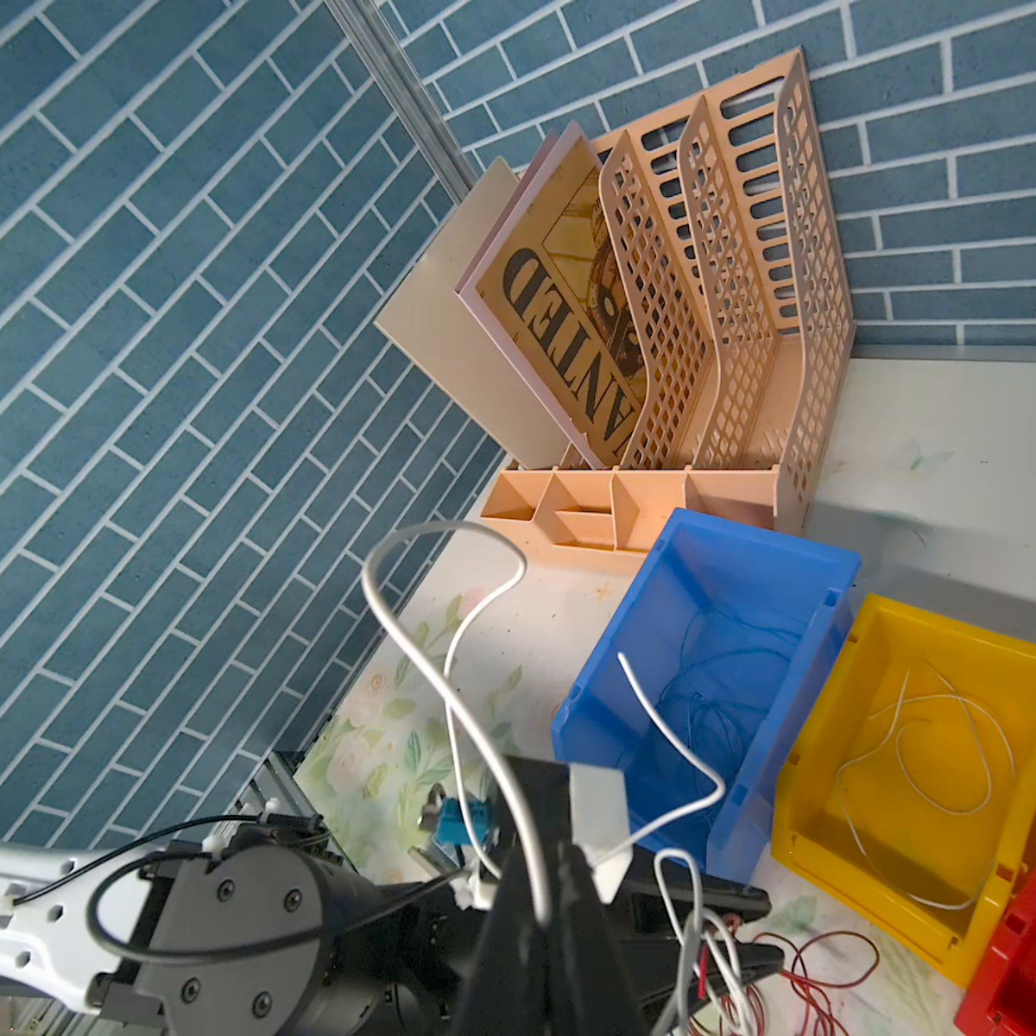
Prompt: distance from the blue bin at (x=732, y=620) to the yellow bin at (x=939, y=818)? Round it.
Response: 20 cm.

Prompt: Check the length of the yellow bin at (x=939, y=818). Round it.
Response: 18 cm.

Prompt: Can you tell how far the blue bin at (x=732, y=620) is from the camera? Round it.
Response: 54 cm.

Prompt: Give the depth of the yellow bin at (x=939, y=818) relative to the camera. Round it.
Response: 39 cm.

